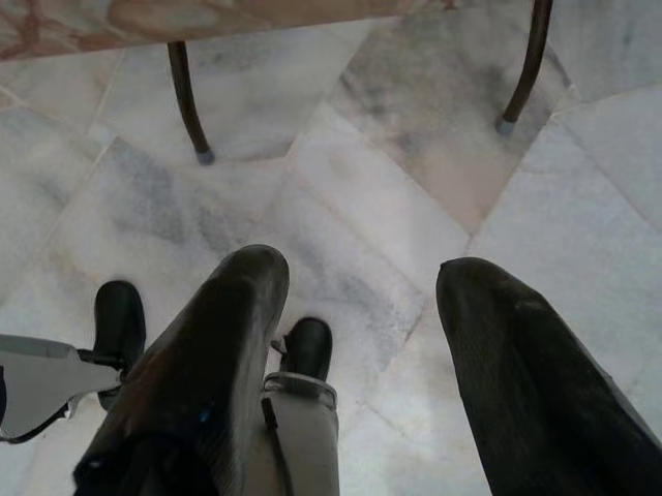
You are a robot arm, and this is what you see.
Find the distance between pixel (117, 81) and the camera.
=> 66.5 cm
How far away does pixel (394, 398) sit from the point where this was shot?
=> 63.6 cm
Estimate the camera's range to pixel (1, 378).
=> 36.5 cm
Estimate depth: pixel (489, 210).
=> 65.2 cm
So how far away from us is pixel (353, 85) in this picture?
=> 66.5 cm
